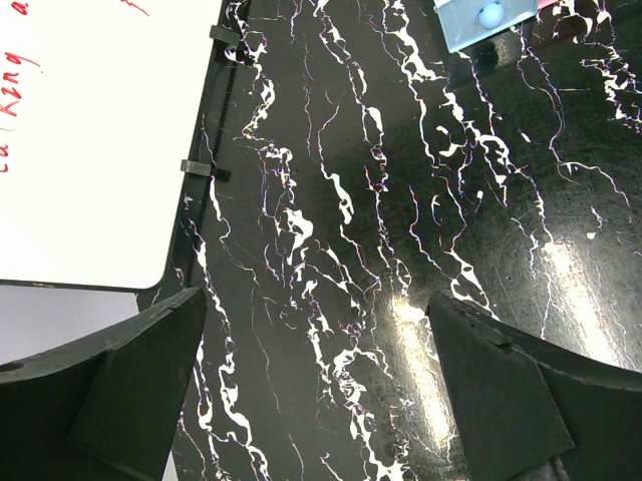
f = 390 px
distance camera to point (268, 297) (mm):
414
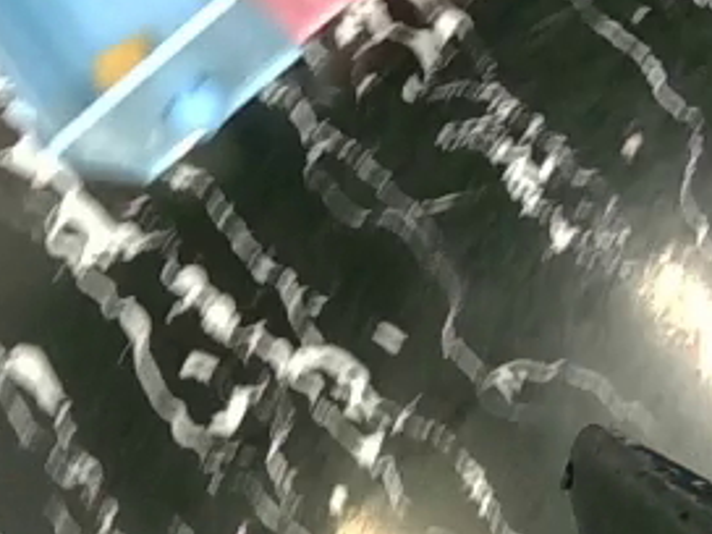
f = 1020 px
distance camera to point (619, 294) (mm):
344
